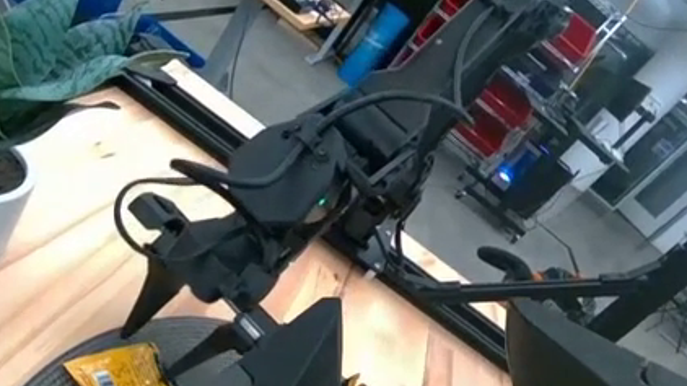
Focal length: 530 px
(1) Let me know whether the point at x=612, y=199 is farther from the camera than 8 meters. (yes/no)
Solution: No
(2) The point at x=253, y=92 or the point at x=407, y=108, farther from camera? Reply in plain English.
Solution: From the camera's viewpoint, the farther of the point at x=253, y=92 and the point at x=407, y=108 is the point at x=253, y=92.
(3) Say which is nearer to the lens: the point at x=477, y=184 or the point at x=261, y=70. Reply in plain English.
Solution: Of the point at x=477, y=184 and the point at x=261, y=70, nearest the camera position is the point at x=261, y=70.
